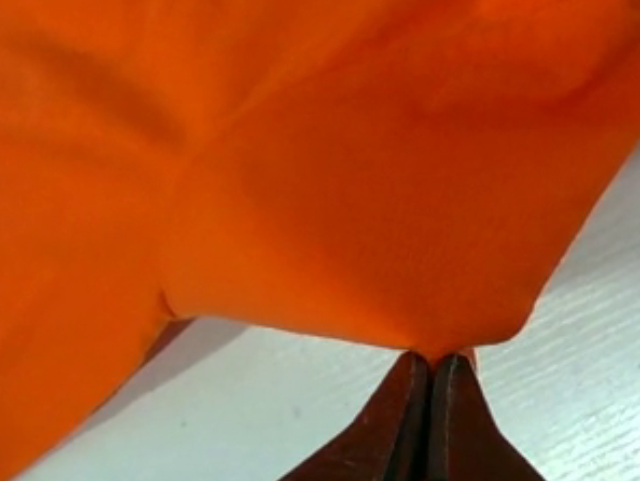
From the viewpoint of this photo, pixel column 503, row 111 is 25 centimetres away.
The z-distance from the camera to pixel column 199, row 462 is 37 centimetres.
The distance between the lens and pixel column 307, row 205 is 28 centimetres.
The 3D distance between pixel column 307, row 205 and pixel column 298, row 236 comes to 1 centimetre.
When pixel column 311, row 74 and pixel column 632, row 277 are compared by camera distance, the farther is pixel column 311, row 74.
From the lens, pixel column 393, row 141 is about 27 centimetres away.
